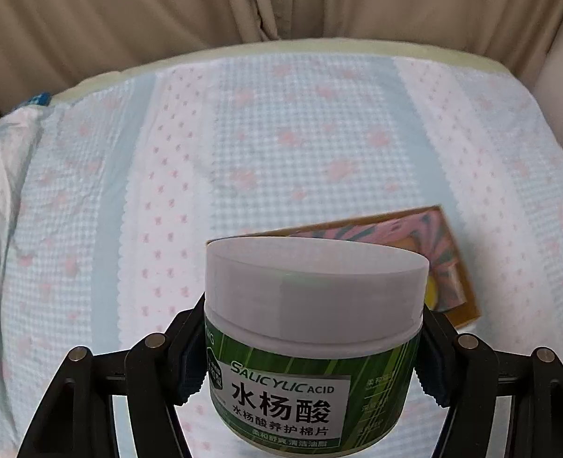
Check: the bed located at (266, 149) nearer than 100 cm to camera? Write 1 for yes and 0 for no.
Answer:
1
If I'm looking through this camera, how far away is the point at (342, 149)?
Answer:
50.6 cm.
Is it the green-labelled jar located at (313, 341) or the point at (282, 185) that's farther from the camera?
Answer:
The point at (282, 185).
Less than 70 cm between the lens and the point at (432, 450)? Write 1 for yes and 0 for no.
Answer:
1
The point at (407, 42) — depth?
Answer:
65.0 cm.
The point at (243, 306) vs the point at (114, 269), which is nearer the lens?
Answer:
The point at (243, 306).
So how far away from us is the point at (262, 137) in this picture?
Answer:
52.0 cm.
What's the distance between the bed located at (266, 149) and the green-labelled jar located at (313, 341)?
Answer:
47.7 cm.
